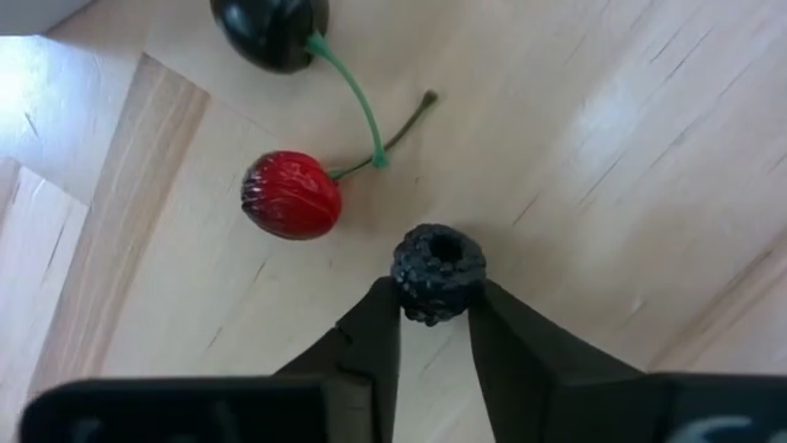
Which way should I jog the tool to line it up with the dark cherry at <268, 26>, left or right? Left.
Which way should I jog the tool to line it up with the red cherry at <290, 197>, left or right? Left.
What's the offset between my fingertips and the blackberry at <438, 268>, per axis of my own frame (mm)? Right by 0 mm, up by 12 mm, back by 8 mm.
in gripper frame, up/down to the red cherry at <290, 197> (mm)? Up by 28 mm.
